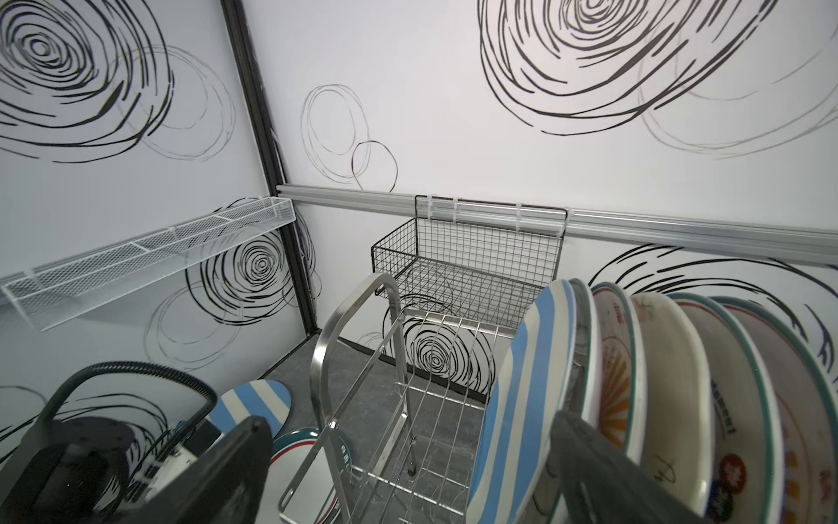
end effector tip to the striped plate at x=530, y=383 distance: 15.8 centimetres
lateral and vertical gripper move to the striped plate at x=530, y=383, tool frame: right: 9.3 centimetres; down: 8.7 centimetres
